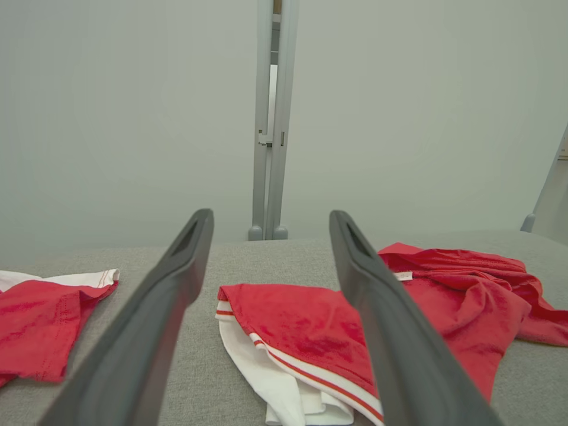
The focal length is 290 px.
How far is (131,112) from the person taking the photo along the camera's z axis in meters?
0.611

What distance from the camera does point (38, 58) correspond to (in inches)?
20.59

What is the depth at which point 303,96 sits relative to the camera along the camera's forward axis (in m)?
0.685

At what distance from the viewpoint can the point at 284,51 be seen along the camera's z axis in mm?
636

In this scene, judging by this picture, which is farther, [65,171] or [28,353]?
[65,171]

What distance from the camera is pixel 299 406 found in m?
0.221

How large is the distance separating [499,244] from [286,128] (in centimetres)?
49.3

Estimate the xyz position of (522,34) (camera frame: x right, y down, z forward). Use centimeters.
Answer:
(63.1, -47.1, 76.4)

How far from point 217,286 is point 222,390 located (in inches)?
5.27

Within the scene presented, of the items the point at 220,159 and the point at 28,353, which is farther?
the point at 220,159

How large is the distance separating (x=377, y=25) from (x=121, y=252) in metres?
0.716

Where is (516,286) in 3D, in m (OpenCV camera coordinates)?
(0.281, 0.089, 0.366)

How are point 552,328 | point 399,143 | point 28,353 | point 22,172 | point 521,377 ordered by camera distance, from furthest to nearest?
1. point 399,143
2. point 22,172
3. point 552,328
4. point 521,377
5. point 28,353

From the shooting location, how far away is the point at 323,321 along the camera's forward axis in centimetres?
26.5

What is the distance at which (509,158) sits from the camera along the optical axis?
0.924m

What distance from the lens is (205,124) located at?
66.3 centimetres

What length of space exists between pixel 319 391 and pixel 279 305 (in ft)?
0.248

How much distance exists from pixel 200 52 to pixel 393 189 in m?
0.621

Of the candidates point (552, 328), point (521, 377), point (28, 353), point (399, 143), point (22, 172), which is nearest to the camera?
point (28, 353)

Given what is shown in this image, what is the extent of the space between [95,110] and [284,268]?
54.2 centimetres

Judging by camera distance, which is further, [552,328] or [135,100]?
[135,100]

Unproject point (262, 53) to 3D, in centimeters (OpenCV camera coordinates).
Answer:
(-4.7, -35.9, 63.5)

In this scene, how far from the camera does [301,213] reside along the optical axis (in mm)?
815
